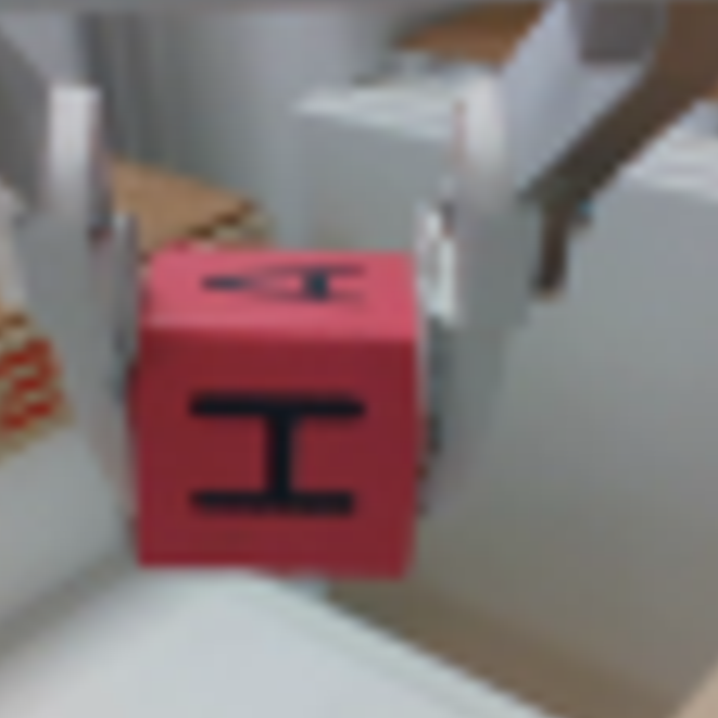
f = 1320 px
1. Please report the distance between the lens and the surface at (711, 484). Tell me briefly.
The estimated depth of the surface at (711, 484) from the camera is 445 mm.
2. The surface at (31, 560) is how far from the camera? Tell me briefly.
The estimated depth of the surface at (31, 560) from the camera is 417 mm.
3. What's the depth of the surface at (447, 44) in this frame? Tell me briefly.
The surface at (447, 44) is at a depth of 503 mm.
4. From this vantage point, how far off is the surface at (711, 333)? Tell me briefly.
Looking through the camera, the surface at (711, 333) is about 426 mm away.
5. Find the distance between the surface at (31, 560) and the surface at (447, 44). Tell me briefly.
Going straight from the surface at (31, 560) to the surface at (447, 44) covers 243 mm.
